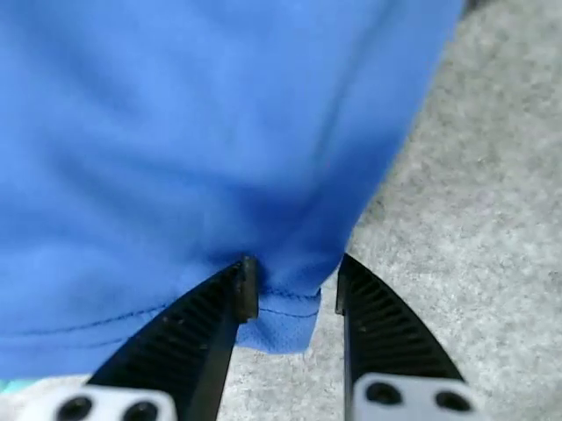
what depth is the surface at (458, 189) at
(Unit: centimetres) about 14.2 cm
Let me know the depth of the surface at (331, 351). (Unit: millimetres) about 175 mm
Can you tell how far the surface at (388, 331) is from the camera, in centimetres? about 9.4 cm
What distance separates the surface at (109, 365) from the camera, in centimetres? about 8.3 cm
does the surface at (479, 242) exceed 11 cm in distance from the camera yes
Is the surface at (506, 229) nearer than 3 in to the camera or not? no
